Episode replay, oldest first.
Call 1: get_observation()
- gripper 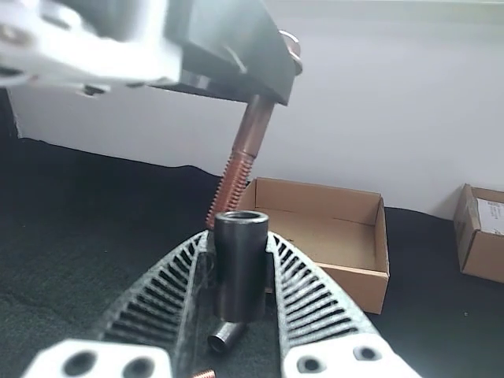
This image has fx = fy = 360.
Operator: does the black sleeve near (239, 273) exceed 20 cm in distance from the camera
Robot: No
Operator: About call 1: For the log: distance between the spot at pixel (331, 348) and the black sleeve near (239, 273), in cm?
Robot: About 4.8 cm, straight-line.
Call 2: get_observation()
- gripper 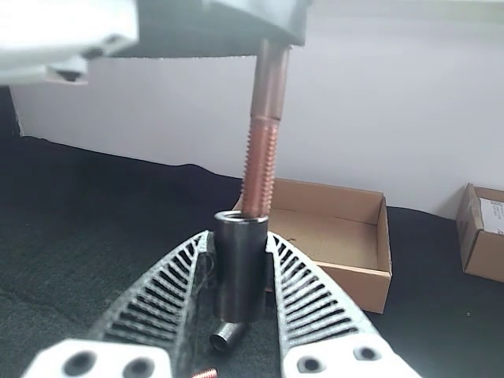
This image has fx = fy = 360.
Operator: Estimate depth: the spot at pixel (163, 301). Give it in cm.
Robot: 9.4 cm from the camera.
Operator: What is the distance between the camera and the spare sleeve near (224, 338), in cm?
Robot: 28.0 cm or so.
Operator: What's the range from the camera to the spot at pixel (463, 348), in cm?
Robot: Depth: 28.0 cm.
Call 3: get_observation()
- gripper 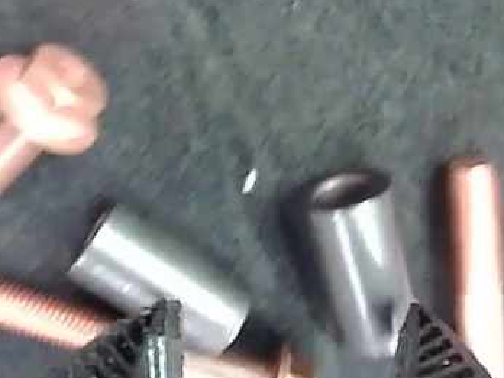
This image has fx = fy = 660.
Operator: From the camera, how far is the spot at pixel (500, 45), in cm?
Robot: The depth is 13.4 cm.
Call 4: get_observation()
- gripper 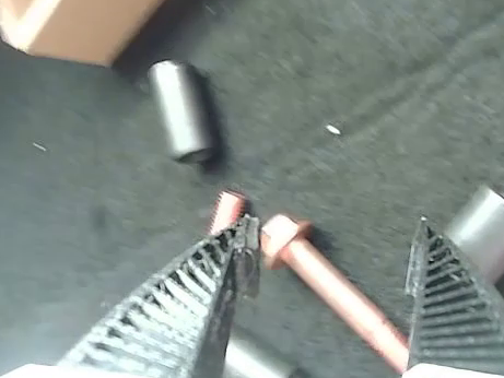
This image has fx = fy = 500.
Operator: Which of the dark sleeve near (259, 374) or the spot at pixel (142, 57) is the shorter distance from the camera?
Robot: It looks like the dark sleeve near (259, 374) is nearer.
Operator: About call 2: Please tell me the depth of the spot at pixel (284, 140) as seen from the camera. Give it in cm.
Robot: That's 48.8 cm.
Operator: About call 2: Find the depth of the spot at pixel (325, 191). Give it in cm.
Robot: 43.6 cm.
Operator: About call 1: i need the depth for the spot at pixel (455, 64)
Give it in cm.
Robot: The camera is 38.4 cm from the spot at pixel (455, 64).
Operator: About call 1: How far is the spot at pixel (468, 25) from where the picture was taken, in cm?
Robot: Estimated at 36.5 cm.
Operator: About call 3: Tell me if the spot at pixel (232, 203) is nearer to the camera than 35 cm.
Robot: Yes
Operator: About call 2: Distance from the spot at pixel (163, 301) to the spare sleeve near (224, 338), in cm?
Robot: About 20.6 cm, straight-line.
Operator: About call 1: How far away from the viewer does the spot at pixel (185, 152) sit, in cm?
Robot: The depth is 55.3 cm.
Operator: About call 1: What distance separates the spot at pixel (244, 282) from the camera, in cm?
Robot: I'd say 12.0 cm.
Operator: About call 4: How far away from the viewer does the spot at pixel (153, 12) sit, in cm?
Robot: It's 21.4 cm away.
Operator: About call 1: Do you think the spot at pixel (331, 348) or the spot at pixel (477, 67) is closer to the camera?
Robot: It looks like the spot at pixel (331, 348) is nearer.
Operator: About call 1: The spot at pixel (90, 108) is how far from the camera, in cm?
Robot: Approximately 57.6 cm.
